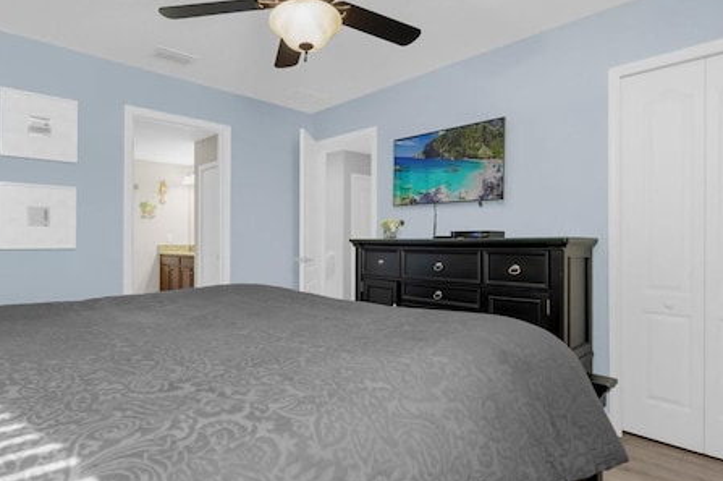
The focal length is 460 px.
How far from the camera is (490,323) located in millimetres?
1416

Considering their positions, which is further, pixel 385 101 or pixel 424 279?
pixel 385 101

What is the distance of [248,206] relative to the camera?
4421 millimetres

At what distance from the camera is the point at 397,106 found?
166 inches

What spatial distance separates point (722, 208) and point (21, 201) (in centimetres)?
440

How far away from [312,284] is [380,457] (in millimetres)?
3930

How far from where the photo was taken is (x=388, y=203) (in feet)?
13.9

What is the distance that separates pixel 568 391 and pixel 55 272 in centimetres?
352

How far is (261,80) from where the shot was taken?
13.3 feet

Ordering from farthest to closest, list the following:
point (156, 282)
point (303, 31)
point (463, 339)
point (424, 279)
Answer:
point (156, 282) → point (424, 279) → point (303, 31) → point (463, 339)

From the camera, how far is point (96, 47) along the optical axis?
337cm

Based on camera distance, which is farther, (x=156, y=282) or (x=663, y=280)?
(x=156, y=282)

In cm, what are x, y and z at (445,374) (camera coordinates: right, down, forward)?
(18, 29, 99)

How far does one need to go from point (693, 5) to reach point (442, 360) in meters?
2.82

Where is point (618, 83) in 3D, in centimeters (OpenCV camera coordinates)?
(157, -96, 293)

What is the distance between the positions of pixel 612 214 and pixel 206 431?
114 inches

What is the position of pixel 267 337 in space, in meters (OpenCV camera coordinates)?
(-0.26, 0.27, 1.25)

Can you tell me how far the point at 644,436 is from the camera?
2818 mm

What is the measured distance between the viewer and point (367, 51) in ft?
11.6

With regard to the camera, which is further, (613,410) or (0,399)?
(613,410)

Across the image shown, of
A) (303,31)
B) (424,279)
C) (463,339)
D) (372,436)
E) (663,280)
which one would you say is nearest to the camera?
(372,436)

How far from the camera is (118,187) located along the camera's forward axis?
362 centimetres

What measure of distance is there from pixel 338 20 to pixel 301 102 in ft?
9.05
